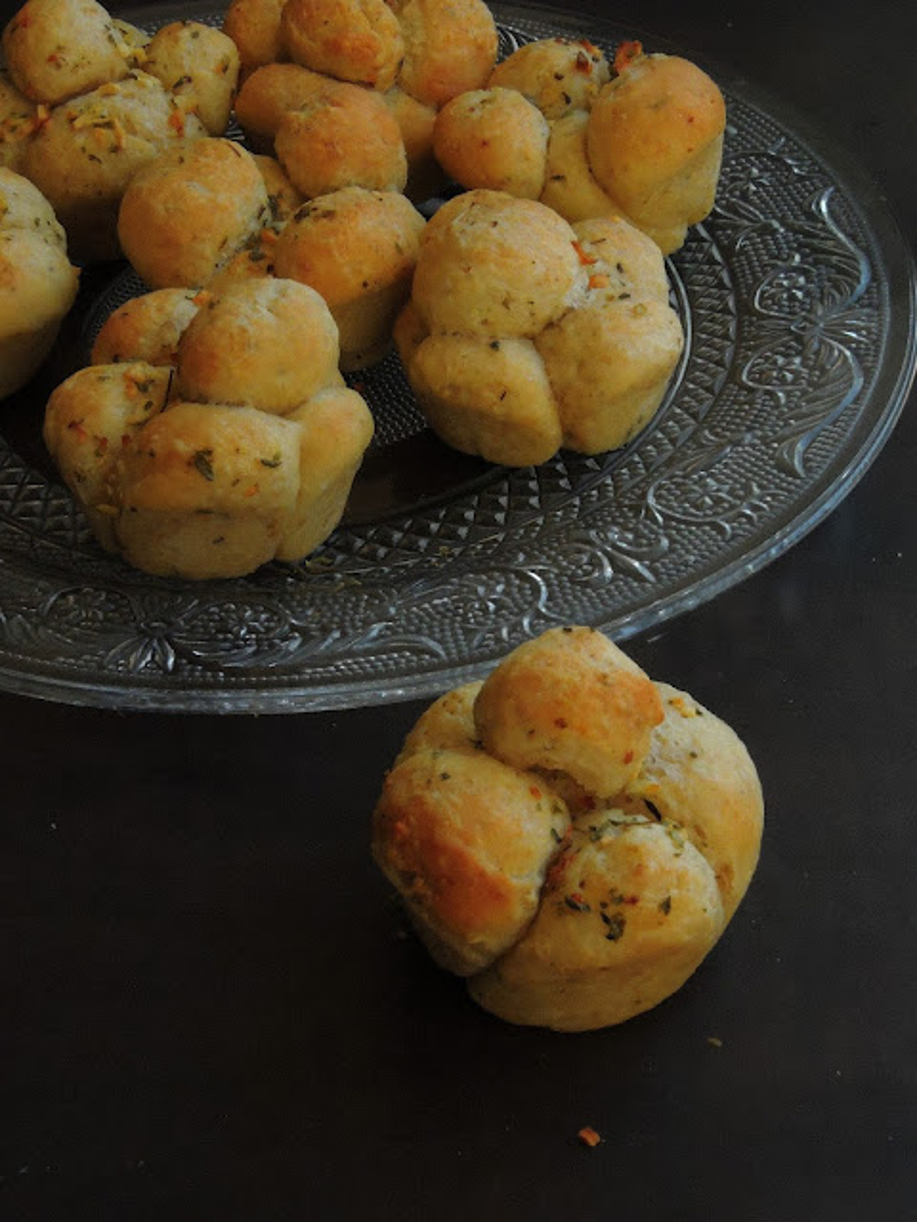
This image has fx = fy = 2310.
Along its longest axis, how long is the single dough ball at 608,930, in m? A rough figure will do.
0.04 metres

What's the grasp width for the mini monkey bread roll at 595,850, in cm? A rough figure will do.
7 centimetres

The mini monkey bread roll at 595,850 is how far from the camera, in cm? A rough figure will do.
38 centimetres

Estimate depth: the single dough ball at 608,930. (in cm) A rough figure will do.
37 centimetres

